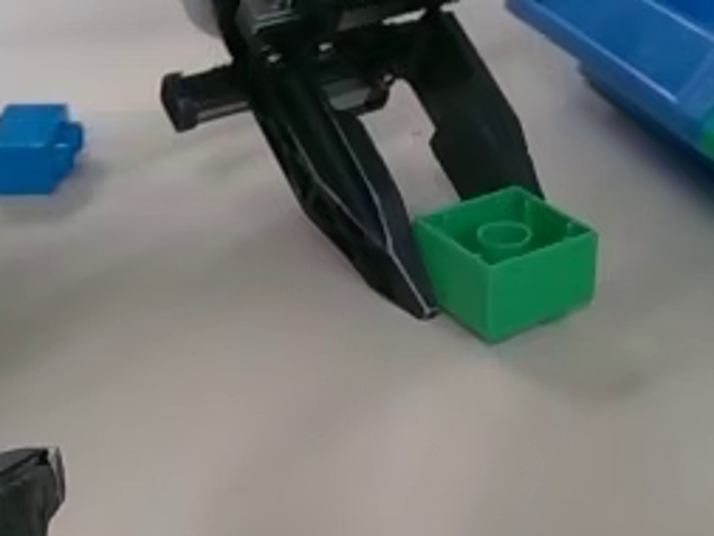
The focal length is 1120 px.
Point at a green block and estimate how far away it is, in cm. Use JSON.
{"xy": [506, 263], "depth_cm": 25.2}
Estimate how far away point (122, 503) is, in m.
0.23
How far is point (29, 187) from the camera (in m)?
0.33
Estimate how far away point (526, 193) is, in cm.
27.5
